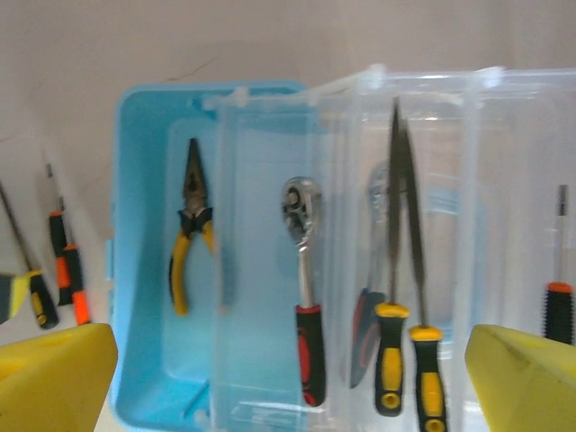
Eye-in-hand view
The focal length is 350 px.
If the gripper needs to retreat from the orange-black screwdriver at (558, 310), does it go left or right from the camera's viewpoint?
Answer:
left
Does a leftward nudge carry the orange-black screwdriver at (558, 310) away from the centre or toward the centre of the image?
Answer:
toward the centre
